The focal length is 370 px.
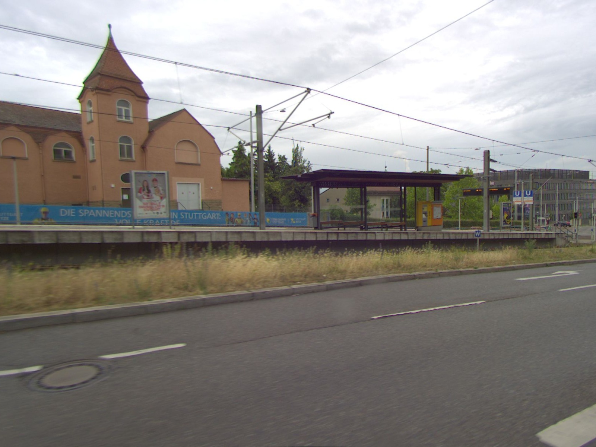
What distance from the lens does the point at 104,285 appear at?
6.92m

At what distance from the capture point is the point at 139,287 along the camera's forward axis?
22.6ft

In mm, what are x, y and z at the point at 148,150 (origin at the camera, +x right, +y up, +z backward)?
(-15773, 7436, -39712)

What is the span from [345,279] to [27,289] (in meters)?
6.29

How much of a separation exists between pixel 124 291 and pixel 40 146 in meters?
38.2

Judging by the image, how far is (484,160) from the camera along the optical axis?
27233 millimetres

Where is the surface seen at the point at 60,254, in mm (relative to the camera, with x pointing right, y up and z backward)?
(-7687, -975, -12250)

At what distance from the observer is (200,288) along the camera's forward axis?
24.4 feet

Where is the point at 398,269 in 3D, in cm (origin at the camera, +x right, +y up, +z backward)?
(297, -129, -1074)

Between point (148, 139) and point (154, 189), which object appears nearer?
point (154, 189)

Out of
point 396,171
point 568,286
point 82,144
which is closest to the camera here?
point 568,286

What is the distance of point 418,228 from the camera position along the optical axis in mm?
23302

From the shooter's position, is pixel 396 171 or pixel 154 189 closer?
pixel 154 189

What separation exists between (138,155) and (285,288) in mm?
36655

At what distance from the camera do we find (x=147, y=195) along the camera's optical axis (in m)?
15.3

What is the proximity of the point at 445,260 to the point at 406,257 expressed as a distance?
176 cm

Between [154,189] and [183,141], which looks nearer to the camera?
[154,189]

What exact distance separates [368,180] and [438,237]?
18.6 ft

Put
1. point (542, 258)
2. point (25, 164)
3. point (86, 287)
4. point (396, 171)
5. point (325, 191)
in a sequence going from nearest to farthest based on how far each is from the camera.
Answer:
point (86, 287), point (542, 258), point (396, 171), point (25, 164), point (325, 191)

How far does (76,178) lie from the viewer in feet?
129

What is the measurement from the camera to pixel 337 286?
28.9 feet

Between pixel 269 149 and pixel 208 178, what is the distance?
28750 millimetres

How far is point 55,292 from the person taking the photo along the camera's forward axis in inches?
249
